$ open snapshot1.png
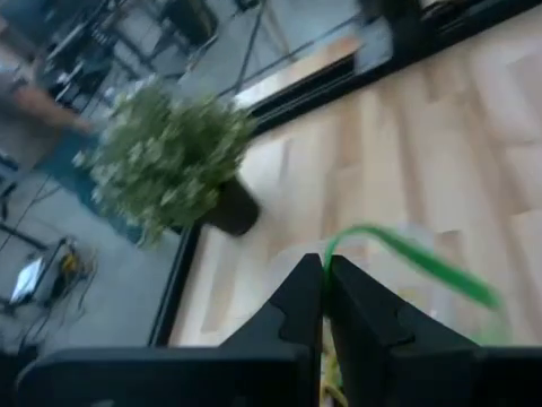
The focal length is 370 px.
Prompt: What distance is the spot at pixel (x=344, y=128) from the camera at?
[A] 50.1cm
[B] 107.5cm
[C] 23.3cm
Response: A

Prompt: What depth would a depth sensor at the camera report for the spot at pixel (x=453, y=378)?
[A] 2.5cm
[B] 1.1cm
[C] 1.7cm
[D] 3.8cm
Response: D

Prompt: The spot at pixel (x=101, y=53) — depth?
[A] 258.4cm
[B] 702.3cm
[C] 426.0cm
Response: C

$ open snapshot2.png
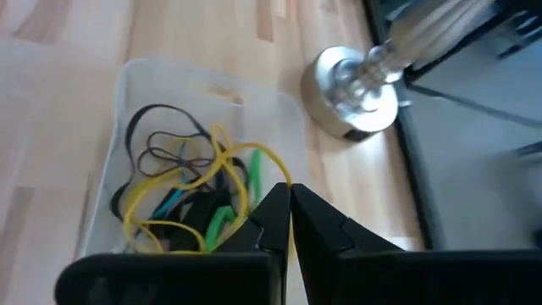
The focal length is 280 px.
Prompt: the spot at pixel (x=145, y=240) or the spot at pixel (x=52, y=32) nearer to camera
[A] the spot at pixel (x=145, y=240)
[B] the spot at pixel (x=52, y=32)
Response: A

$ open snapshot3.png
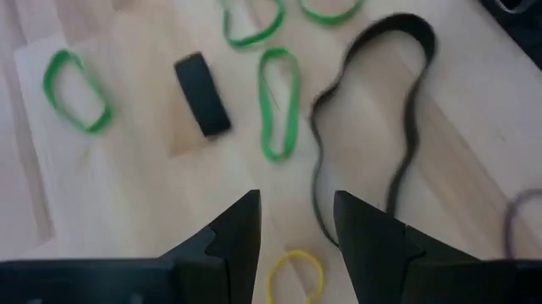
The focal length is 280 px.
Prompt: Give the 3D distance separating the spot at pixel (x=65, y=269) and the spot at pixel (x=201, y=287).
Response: 1.9cm

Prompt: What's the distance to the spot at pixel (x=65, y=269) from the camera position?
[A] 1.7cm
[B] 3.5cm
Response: B

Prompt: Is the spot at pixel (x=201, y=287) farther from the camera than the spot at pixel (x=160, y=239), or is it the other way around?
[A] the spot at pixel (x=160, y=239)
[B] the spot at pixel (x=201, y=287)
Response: A

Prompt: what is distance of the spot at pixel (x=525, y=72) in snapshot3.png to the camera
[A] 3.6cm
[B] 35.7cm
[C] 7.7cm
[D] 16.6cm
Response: D

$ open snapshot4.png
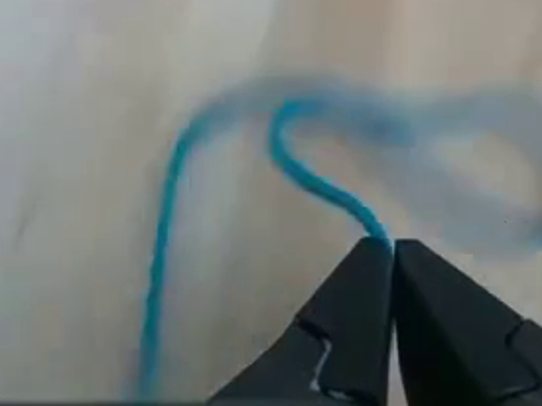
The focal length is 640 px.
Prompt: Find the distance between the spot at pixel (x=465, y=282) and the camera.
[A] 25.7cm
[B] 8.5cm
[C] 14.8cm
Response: B

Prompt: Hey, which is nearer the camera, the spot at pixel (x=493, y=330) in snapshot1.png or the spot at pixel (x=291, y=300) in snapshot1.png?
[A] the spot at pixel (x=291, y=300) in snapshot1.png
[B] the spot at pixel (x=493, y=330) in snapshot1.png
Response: A

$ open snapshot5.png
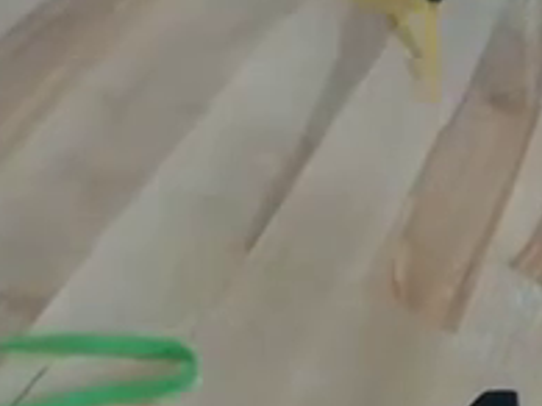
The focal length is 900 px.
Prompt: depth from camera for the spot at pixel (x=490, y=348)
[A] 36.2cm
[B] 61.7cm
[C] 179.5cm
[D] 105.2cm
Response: A

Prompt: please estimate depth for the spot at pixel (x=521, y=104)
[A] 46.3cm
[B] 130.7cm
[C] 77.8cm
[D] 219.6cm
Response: A

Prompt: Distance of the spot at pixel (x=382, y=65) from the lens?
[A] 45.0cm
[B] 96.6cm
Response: A

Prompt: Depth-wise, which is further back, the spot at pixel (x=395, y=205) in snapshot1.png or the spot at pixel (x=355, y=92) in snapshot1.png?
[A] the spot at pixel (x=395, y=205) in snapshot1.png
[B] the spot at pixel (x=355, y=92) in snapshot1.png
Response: B

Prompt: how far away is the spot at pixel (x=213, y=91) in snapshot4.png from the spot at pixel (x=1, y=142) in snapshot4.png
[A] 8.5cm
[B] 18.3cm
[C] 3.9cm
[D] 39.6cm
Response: C

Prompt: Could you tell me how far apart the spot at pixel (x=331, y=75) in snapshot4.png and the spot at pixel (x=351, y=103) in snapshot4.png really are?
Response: 0.7cm

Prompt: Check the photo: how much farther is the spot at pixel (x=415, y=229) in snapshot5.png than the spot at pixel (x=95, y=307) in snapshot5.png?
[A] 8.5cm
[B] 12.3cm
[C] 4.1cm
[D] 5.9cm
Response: D

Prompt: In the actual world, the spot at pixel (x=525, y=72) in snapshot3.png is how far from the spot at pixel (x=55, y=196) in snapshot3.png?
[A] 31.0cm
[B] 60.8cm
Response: A

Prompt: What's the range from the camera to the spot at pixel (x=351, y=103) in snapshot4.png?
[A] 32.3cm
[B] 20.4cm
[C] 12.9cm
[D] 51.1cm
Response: C

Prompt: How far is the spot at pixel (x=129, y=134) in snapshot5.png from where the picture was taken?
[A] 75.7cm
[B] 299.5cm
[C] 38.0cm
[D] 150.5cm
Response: C

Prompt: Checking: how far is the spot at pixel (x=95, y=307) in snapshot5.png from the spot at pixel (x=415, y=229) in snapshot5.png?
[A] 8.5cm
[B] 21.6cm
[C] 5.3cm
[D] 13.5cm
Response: D

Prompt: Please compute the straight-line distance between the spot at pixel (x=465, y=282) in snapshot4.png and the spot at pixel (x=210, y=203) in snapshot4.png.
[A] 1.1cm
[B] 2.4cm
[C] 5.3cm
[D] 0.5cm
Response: C

